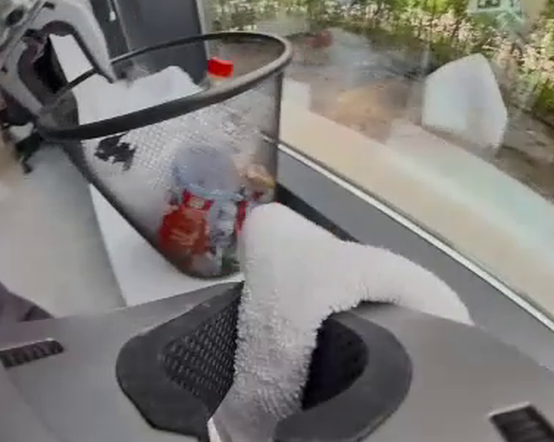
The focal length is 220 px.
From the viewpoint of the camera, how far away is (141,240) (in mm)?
341

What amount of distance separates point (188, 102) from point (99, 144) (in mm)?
70

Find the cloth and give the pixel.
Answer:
[294,279]

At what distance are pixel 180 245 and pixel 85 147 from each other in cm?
13.6

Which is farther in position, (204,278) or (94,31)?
(204,278)

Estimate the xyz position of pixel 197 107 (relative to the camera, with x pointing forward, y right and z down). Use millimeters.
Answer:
(113, -47, -65)

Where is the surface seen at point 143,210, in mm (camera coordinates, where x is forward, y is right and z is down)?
(178, -118, -6)

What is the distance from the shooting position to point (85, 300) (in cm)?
68.0

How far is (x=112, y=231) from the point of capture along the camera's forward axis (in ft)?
1.172

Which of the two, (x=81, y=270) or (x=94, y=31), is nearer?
(x=94, y=31)

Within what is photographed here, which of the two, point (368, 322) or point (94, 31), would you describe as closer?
point (368, 322)

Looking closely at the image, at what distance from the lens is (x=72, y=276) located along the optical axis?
0.718 m

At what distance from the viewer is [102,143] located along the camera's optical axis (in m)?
0.114

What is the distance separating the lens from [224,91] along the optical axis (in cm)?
11.5

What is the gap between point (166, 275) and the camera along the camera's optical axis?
307mm

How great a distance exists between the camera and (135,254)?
1.077ft

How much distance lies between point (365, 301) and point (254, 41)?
0.862 ft

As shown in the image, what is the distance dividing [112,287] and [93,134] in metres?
0.836
